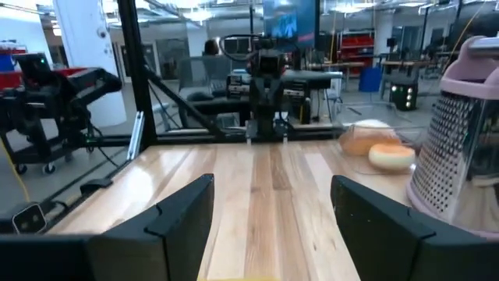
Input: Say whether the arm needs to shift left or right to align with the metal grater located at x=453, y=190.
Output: right
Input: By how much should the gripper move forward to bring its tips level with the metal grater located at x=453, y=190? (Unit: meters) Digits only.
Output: 0.193
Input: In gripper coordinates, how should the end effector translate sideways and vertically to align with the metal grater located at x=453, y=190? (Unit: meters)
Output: 0.258 right; 0.121 down
